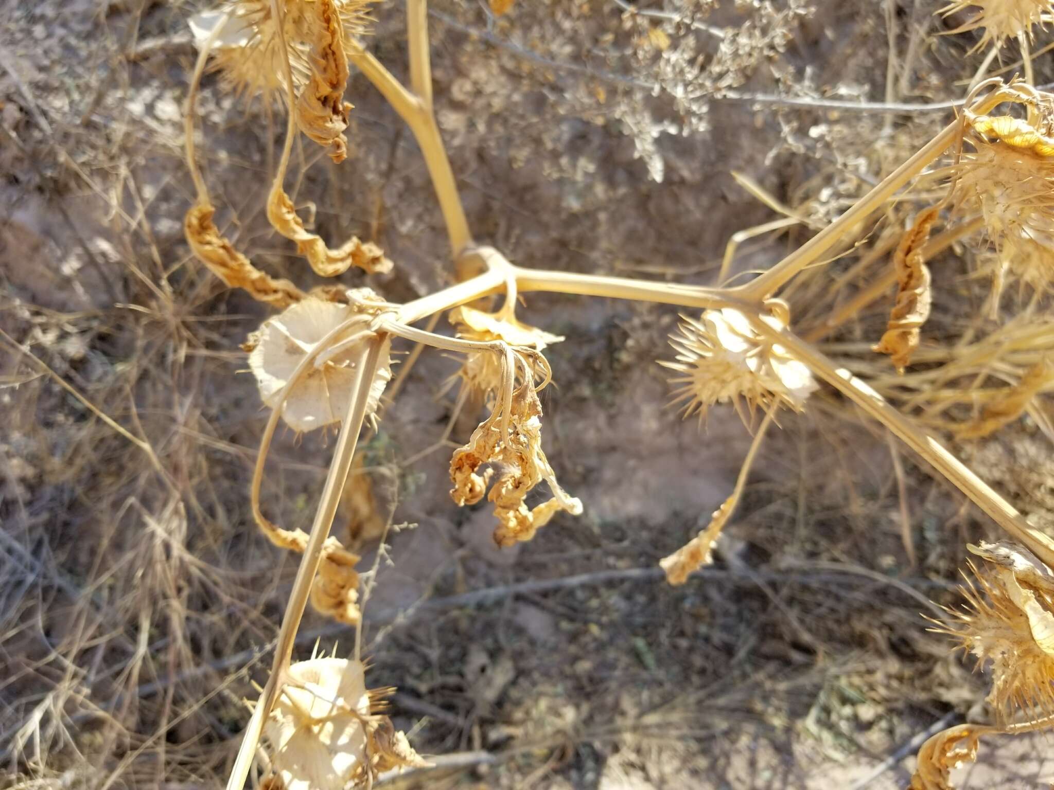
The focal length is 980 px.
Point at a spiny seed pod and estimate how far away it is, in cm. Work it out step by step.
Position in the image: (735, 364)
Endpoints: (660, 360), (815, 382)
Size in the image = √((815 − 660)² + (382 − 360)²) = 157 px
True size ≈ 4.1 cm
Depth = focal length × true size / size in the image = 980 × 4.1 / 157 = 25.6 cm
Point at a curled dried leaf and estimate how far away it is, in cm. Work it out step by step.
Position in the image: (511, 470)
Endpoints: (513, 394), (517, 539)
Size in the image = √((517 − 513)² + (539 − 394)²) = 145 px
True size ≈ 3.3 cm
Depth = focal length × true size / size in the image = 980 × 3.3 / 145 = 22.3 cm
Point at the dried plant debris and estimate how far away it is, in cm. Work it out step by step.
Position in the image: (910, 293)
Endpoints: (897, 371), (927, 209)
Size in the image = √((927 − 897)² + (371 − 209)²) = 165 px
True size ≈ 4.5 cm
Depth = focal length × true size / size in the image = 980 × 4.5 / 165 = 26.7 cm
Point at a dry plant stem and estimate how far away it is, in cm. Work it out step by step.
Position in the image: (858, 211)
Endpoints: (744, 299), (1003, 93)
Size in the image = √((1003 − 744)² + (299 − 93)²) = 331 px
True size ≈ 8.1 cm
Depth = focal length × true size / size in the image = 980 × 8.1 / 331 = 24.0 cm
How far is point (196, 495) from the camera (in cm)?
37.3
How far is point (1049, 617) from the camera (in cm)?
21.8
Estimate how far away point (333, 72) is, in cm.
22.5
